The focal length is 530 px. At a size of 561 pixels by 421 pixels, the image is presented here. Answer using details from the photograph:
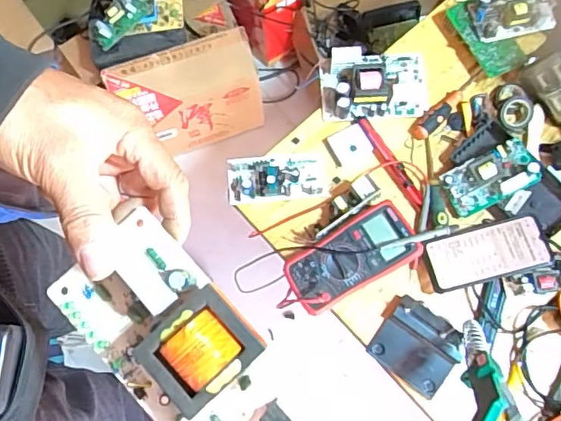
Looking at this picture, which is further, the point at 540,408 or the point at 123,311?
the point at 540,408

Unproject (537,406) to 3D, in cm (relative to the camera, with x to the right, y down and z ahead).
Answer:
(34.1, 26.0, 70.2)

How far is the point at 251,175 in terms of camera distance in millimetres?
792

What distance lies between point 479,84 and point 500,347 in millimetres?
401

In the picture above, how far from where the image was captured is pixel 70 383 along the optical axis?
0.681m

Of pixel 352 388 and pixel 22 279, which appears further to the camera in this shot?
pixel 352 388

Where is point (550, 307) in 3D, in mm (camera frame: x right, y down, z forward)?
(367, 132, 723)

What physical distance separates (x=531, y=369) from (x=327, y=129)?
0.439 metres

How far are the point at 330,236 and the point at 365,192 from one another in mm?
82

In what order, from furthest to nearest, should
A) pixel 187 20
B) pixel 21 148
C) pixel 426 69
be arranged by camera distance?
1. pixel 187 20
2. pixel 426 69
3. pixel 21 148

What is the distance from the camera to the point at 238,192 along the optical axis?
0.790 meters

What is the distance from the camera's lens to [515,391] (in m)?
0.708

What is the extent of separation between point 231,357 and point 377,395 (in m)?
1.024

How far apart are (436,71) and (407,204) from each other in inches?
9.21

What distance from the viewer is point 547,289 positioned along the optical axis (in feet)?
2.376

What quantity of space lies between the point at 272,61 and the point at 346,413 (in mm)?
916

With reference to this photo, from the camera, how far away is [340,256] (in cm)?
72.4

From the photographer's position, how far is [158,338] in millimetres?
280

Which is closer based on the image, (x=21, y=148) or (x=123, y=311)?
(x=21, y=148)

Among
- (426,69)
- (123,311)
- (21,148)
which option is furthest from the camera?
(426,69)

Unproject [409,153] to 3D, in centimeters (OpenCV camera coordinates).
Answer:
(19.8, -8.8, 81.4)

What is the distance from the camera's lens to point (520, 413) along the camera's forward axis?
2.294 ft

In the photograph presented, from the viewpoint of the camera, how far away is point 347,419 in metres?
1.202
